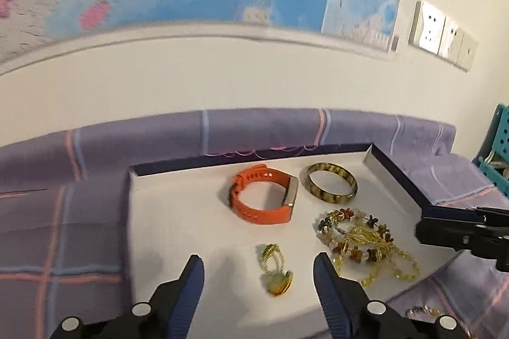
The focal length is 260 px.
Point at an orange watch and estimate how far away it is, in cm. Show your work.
Location: (259, 173)
Opposite edges: (231, 187), (294, 202)
Size in pixels = √((294 - 231)² + (202 - 187)²) = 65 px
Actual size ≈ 5.9 cm
Distance = focal length × actual size / size in pixels = 260 × 5.9 / 65 = 23.6 cm
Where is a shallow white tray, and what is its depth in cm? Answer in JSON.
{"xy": [180, 214], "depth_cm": 22.2}
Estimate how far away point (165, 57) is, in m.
0.244
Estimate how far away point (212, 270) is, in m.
0.187
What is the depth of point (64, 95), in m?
0.221
